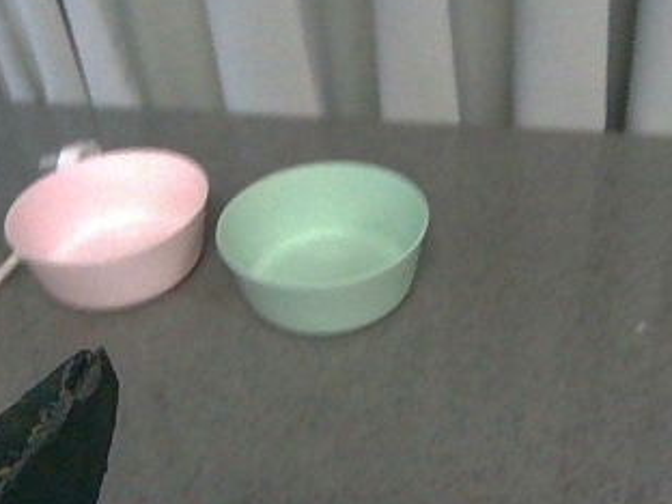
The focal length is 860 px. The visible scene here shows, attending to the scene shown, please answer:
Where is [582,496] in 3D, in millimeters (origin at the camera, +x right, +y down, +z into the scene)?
(105, 104, 371)

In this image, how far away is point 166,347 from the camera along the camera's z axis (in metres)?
0.468

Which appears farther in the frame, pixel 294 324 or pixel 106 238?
pixel 106 238

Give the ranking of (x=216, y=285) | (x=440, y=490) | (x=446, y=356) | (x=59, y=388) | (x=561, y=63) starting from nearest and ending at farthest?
(x=59, y=388) → (x=440, y=490) → (x=446, y=356) → (x=216, y=285) → (x=561, y=63)

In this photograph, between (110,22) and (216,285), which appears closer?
(216,285)

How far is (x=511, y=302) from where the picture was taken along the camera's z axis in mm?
473

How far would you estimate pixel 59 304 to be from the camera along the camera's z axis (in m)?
0.503

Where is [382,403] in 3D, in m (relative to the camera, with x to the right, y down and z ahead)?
(0.023, 0.073, 0.423)

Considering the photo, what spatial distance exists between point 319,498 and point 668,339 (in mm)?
197

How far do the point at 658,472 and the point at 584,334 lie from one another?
0.090 m

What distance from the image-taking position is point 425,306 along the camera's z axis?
1.560 feet

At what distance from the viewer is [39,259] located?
46.6cm

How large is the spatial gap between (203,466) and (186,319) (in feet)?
0.335

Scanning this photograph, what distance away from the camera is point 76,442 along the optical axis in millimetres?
92

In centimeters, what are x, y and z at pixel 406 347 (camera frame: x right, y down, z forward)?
(3.7, 4.9, 45.2)

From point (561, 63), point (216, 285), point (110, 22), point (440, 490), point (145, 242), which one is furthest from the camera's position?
point (110, 22)

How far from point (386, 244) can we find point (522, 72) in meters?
0.195

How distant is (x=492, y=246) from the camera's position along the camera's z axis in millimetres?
513

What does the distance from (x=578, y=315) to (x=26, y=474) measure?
0.412 m

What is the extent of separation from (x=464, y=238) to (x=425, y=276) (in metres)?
0.044

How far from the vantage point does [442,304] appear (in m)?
0.476

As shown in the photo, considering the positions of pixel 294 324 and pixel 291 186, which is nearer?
pixel 294 324

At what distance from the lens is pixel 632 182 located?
55.3 centimetres
